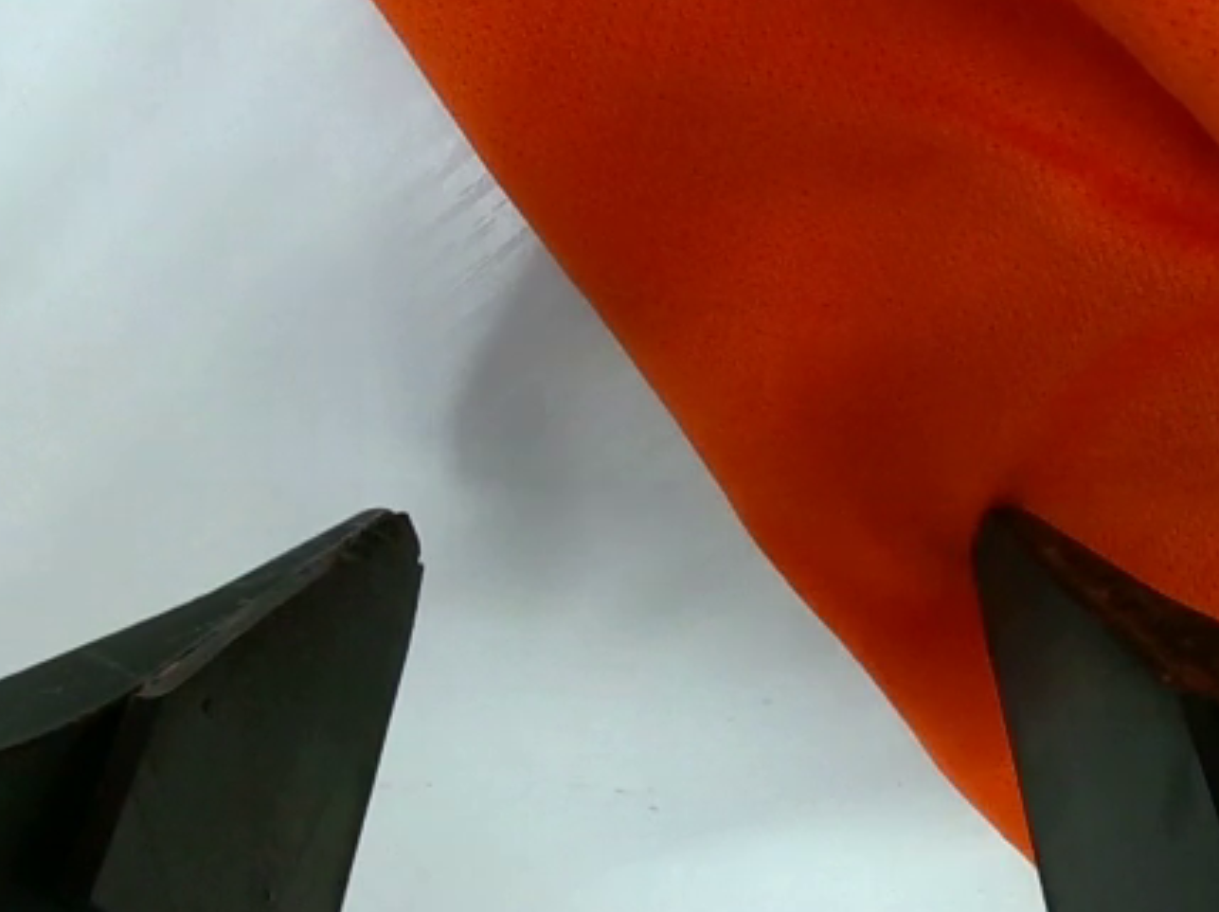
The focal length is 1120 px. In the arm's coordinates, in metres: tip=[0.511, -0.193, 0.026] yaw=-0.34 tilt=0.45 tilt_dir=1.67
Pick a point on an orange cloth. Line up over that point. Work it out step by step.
Orange cloth: at (1089, 117)
Going straight down, the gripper lands at: (706, 492)
Gap right in the picture ≈ 0.045 m
Gap up in the picture ≈ 0.057 m
Picture right, in the arm's axes = (cos(yaw), sin(yaw)) = (cos(-0.34), sin(-0.34)) = (0.943, -0.333)
Picture up, in the arm's axes = (-sin(yaw), cos(yaw)) = (0.333, 0.943)
Move = gap right * picture right + gap up * picture up = 0.045 * (0.943, -0.333) + 0.057 * (0.333, 0.943) = (0.061, 0.039) m
Target = tip + move = (0.511, -0.193) + (0.061, 0.039) = (0.572, -0.154) m
Length of the move = sqrt(0.061^2 + 0.039^2) = 0.072 m
Already lined up (within 0.02 m)? 0.072 >= 0.02, so no
